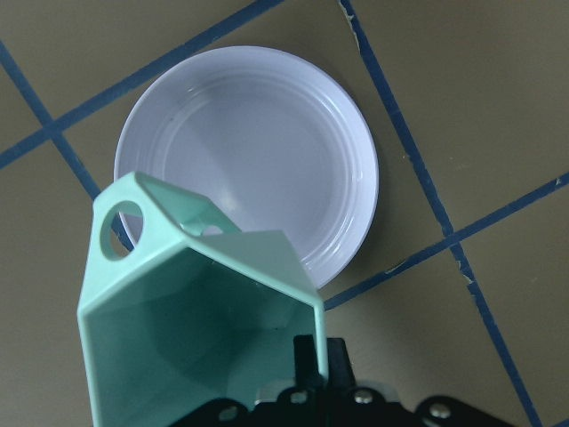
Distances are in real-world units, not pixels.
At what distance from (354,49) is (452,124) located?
10.4 centimetres

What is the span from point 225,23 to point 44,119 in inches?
6.45

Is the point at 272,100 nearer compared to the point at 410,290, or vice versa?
the point at 272,100

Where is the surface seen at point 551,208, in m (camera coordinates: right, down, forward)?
(0.235, -0.004, 0.376)

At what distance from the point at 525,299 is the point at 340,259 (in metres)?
0.19

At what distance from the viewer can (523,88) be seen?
0.34 metres

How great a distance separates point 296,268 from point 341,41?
0.23 m

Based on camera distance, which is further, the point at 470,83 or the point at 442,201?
the point at 442,201

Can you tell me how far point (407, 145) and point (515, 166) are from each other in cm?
9.9

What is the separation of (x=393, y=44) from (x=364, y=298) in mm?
223

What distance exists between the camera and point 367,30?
0.33 meters

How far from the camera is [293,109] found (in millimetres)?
333

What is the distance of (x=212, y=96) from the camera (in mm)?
324

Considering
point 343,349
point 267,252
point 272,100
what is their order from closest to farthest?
point 343,349, point 267,252, point 272,100

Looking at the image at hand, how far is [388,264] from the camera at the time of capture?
15.12 inches

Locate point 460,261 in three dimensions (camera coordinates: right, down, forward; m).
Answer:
(0.156, 0.046, 0.386)

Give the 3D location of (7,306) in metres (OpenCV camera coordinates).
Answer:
(-0.260, 0.086, 0.379)

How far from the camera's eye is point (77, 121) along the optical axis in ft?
1.09

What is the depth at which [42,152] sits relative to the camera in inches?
13.35

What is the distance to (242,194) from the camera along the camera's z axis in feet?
1.16

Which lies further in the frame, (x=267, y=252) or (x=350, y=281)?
(x=350, y=281)

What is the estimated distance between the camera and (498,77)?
1.116 feet

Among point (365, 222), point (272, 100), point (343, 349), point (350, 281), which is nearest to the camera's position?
point (343, 349)
